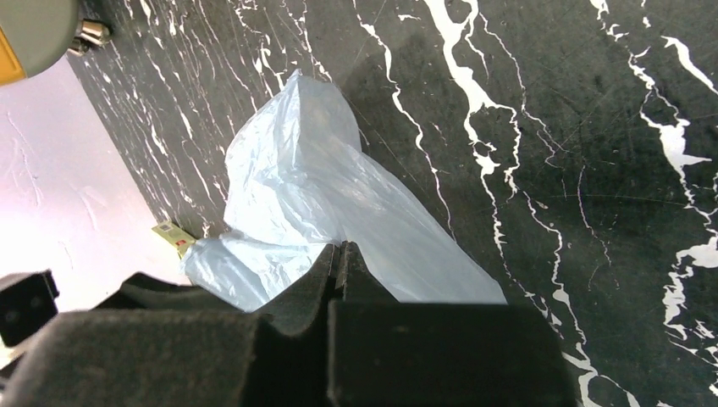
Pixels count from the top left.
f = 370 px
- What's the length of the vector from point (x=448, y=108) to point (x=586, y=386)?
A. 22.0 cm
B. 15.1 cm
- B
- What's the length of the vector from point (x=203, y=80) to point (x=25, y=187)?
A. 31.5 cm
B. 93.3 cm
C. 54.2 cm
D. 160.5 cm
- C
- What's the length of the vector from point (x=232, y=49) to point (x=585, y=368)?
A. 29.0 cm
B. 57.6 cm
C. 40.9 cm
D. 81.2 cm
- A
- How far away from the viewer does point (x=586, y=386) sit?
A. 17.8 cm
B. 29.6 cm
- A
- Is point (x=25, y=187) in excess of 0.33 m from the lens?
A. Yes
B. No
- A
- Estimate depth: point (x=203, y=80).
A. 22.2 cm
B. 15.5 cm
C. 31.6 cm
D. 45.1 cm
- C
